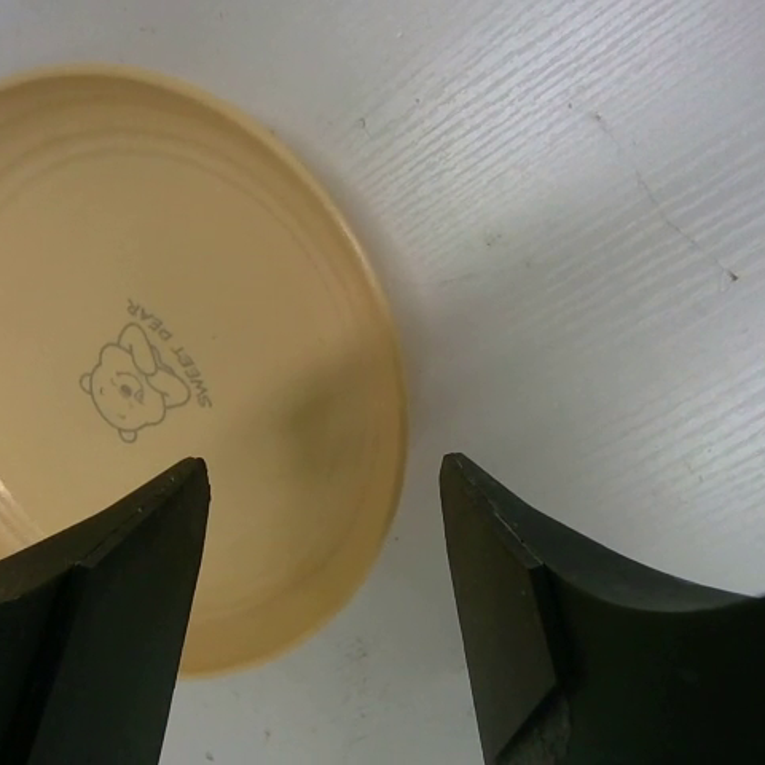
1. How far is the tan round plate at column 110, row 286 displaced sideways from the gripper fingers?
75 mm to the left
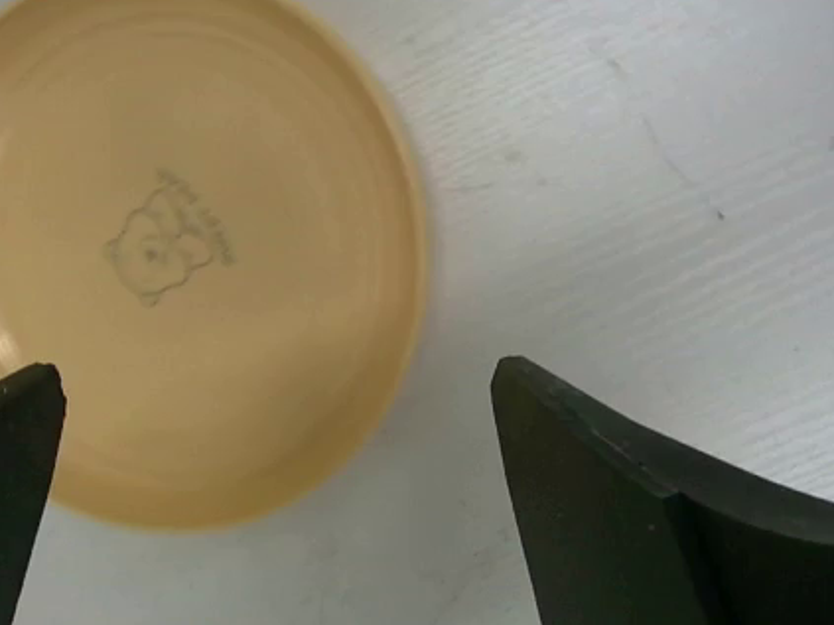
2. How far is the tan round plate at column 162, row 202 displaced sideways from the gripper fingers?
45 mm to the left
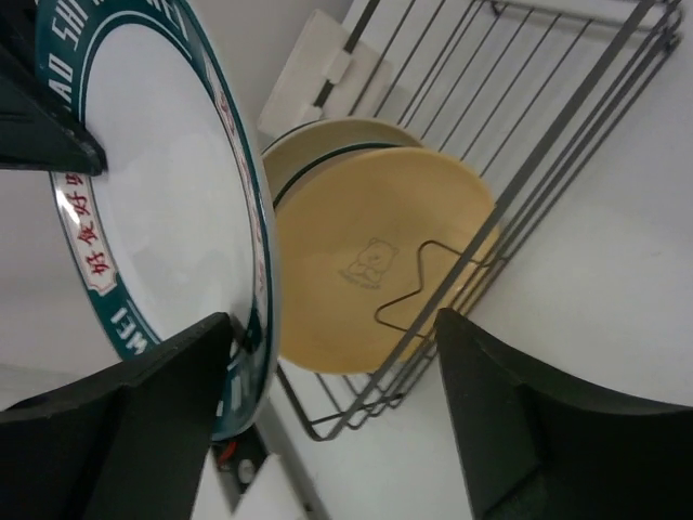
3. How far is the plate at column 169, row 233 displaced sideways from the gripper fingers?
68 mm to the left
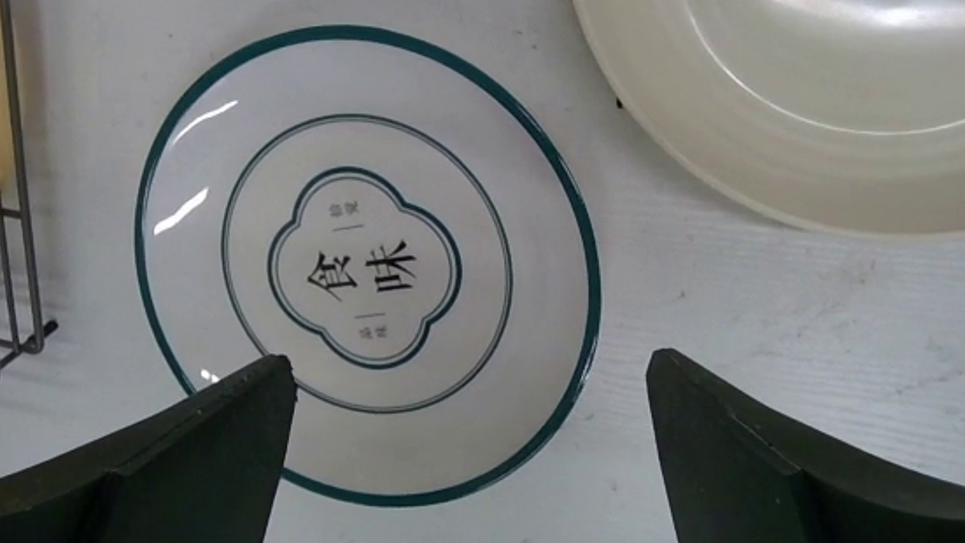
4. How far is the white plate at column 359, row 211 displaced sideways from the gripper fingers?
45 mm to the left
